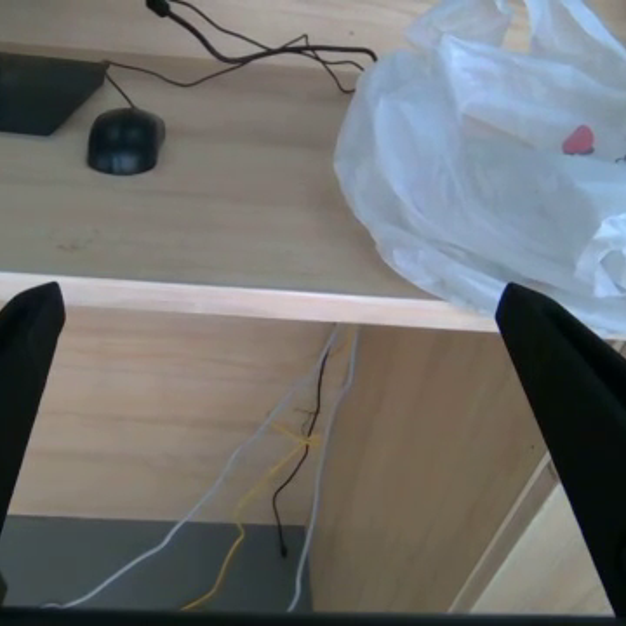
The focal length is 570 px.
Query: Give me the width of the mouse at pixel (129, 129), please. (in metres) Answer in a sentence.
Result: The real width of the mouse at pixel (129, 129) is roughly 0.051 m.
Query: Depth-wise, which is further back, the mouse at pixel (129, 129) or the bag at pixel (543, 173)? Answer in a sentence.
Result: Of the mouse at pixel (129, 129) and the bag at pixel (543, 173), the one with the larger depth is the mouse.
